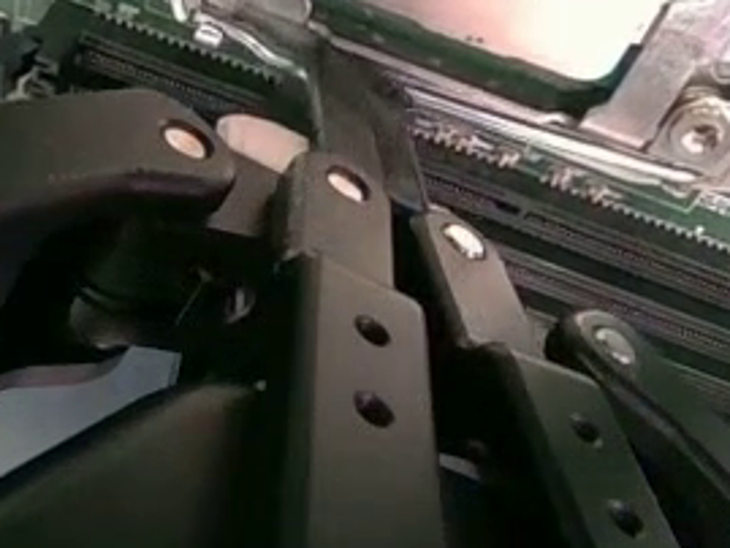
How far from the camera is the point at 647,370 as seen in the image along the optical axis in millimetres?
125

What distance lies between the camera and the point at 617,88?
0.476 ft

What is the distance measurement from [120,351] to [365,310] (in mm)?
30

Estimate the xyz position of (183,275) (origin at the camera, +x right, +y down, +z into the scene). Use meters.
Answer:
(-0.019, 0.000, 0.114)

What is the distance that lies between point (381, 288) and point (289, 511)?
3.4 centimetres

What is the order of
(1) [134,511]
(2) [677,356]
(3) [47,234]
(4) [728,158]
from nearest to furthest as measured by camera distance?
(1) [134,511] → (3) [47,234] → (4) [728,158] → (2) [677,356]

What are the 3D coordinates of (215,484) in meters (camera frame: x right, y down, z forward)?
(-0.011, 0.016, 0.082)

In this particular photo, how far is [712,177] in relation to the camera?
157 millimetres

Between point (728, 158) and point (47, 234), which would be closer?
point (47, 234)

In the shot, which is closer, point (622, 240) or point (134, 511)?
point (134, 511)

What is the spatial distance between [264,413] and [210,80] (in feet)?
0.26

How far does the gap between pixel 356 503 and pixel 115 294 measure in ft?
0.14

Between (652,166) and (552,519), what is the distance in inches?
3.21

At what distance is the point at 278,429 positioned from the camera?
83 millimetres

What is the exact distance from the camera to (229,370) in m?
0.11

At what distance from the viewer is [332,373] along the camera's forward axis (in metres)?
0.09

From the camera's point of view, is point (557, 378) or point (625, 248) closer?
point (557, 378)

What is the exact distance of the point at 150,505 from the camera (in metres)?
0.08

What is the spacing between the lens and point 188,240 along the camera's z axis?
11.3 centimetres

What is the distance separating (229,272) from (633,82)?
62 mm

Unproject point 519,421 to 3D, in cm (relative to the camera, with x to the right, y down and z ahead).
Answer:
(1.4, 1.3, 9.9)

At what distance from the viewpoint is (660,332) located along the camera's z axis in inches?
6.94

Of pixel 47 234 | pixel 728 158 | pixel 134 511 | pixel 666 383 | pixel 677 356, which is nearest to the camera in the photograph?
pixel 134 511
